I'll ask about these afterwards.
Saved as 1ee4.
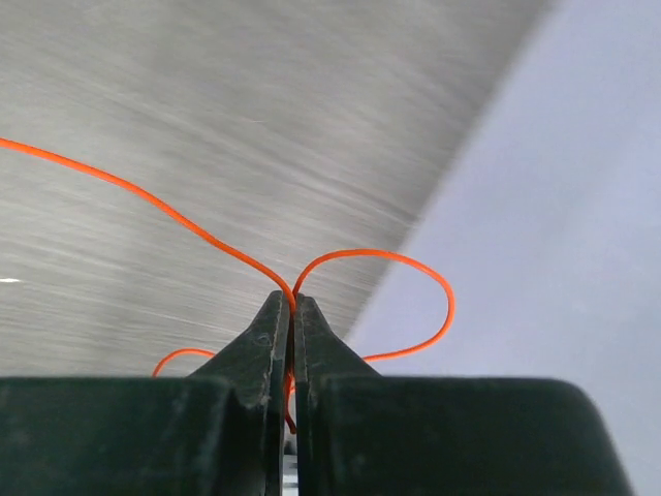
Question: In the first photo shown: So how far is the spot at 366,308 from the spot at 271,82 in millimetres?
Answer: around 220mm

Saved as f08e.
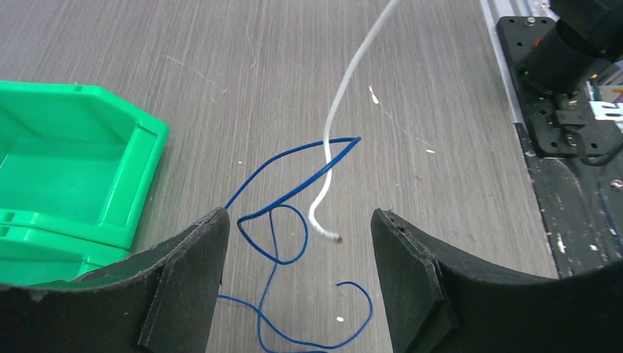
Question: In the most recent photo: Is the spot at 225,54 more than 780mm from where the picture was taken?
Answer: no

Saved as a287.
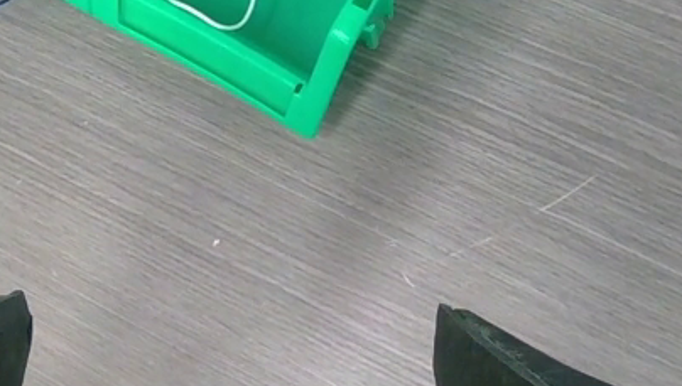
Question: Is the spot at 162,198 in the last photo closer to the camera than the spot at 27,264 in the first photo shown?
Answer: no

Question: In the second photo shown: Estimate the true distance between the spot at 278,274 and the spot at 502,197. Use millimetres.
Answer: around 226mm

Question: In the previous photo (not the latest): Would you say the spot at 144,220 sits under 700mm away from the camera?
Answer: yes

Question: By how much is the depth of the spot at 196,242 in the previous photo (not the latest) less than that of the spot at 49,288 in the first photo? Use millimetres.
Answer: 173mm

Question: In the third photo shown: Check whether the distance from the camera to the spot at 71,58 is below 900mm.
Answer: yes

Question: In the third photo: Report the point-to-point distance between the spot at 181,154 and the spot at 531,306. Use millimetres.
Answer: around 184mm

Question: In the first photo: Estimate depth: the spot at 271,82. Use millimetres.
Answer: around 287mm

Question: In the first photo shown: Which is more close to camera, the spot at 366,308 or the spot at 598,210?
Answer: the spot at 598,210

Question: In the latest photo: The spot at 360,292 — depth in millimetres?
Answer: around 359mm

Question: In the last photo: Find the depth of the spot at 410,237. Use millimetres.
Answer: around 356mm

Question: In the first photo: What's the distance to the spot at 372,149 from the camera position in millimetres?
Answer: around 344mm

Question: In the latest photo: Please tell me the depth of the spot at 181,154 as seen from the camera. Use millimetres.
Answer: around 367mm

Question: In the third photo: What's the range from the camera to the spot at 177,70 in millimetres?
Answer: around 366mm

